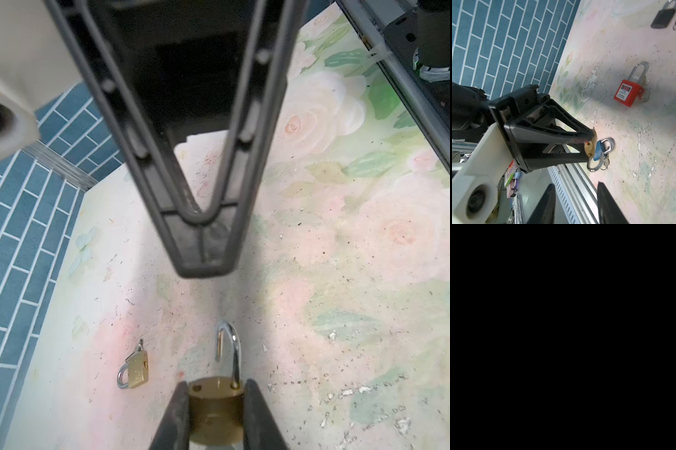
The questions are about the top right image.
Q: Before grasping the brass padlock at pixel (x=590, y=149), does the gripper need to go left? Write 1 for yes and 0 for no.
A: 0
Q: Does the TCP fall short of the brass padlock at pixel (x=590, y=149) after 8cm along its heading? Write 1 for yes and 0 for no.
A: 0
Q: wrist camera vertical offset from the tool axis to the brass padlock at pixel (x=590, y=149)
(Unit: cm)
A: up: 0.2
